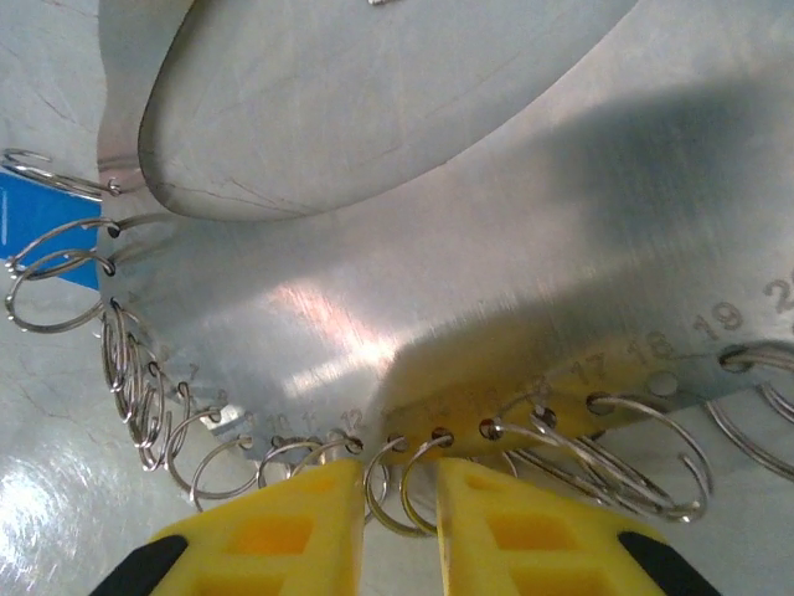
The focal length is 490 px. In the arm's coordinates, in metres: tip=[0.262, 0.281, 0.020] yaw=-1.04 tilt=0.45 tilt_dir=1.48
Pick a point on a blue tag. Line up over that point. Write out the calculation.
Blue tag: at (34, 207)
Where the gripper would land: (408, 469)
Offset right in the image ≈ -0.096 m
Offset up in the image ≈ 0.053 m
Image right, in the arm's axes = (cos(yaw), sin(yaw)) = (cos(-1.04), sin(-1.04)) = (0.506, -0.862)
Image up, in the arm's axes = (-sin(yaw), cos(yaw)) = (0.862, 0.506)
Move = offset right * image right + offset up * image up = -0.096 * (0.506, -0.862) + 0.053 * (0.862, 0.506) = (-0.003, 0.110) m
Target = tip + move = (0.262, 0.281) + (-0.003, 0.110) = (0.259, 0.391) m
Distance to move = sqrt((-0.003)^2 + 0.110^2) = 0.110 m
Already lined up (within 0.02 m)? 0.110 >= 0.02, so no
